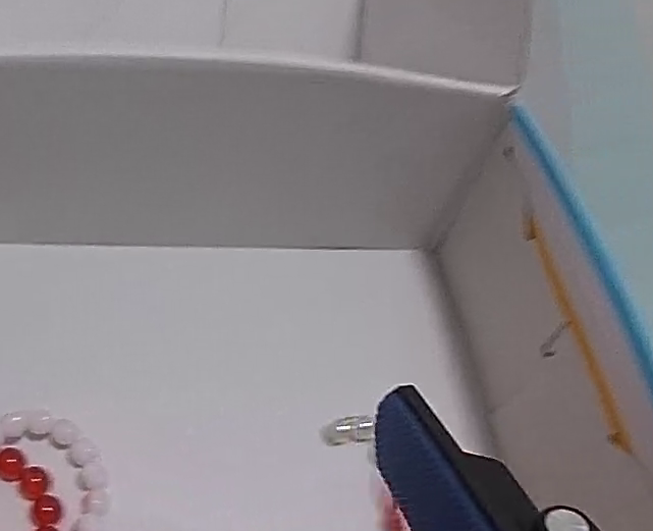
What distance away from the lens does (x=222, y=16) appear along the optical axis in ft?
1.510

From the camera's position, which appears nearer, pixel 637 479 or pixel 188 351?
pixel 637 479

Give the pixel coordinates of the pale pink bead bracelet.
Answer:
(83, 483)

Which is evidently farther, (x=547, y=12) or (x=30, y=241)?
(x=547, y=12)

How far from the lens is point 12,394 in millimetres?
257

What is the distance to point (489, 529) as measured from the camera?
0.080 meters

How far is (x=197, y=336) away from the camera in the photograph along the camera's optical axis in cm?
30.6

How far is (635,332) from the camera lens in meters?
0.231

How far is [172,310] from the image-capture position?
0.311 m

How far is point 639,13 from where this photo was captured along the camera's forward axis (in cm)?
85.3

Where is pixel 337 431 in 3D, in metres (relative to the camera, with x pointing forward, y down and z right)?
(0.291, 0.078, 0.008)

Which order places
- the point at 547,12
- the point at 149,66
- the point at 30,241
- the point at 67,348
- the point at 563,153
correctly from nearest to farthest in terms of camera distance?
the point at 149,66
the point at 67,348
the point at 30,241
the point at 563,153
the point at 547,12

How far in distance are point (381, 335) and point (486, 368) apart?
0.062 m

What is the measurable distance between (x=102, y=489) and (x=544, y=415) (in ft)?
0.672

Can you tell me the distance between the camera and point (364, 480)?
28.4 cm

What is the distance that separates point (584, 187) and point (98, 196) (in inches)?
15.49

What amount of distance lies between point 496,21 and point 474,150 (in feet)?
0.240

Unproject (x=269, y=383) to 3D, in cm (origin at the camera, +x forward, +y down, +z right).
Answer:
(30.2, 5.7, -2.6)
